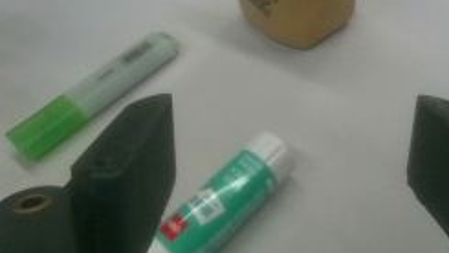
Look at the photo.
Quick check: the highlighter at (39, 134) wider than 2 inches? Write 1 for yes and 0 for no.
0

What would the highlighter at (39, 134) measure tip to tip (inches)?
4.6 inches

how far away is the highlighter at (39, 134) from the camera in this shot
Answer in inches.
9.1 inches

